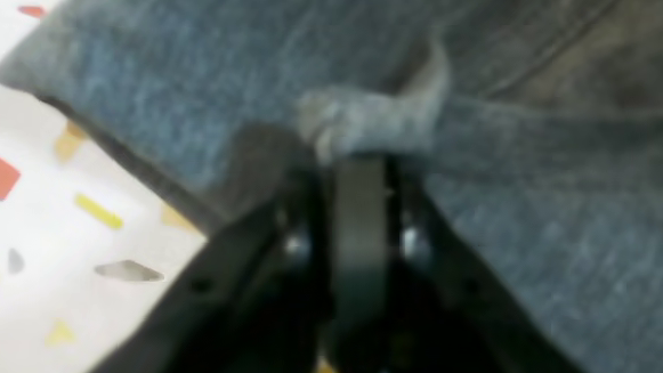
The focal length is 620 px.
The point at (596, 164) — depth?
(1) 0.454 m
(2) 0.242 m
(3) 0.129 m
3
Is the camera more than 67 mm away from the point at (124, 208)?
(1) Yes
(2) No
1
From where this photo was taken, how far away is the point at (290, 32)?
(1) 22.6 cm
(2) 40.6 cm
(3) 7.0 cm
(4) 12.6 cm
4
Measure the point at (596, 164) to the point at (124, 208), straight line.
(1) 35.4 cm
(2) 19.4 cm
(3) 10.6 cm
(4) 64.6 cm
3
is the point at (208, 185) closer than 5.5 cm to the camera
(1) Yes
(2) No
2
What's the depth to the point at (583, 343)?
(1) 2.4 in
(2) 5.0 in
2
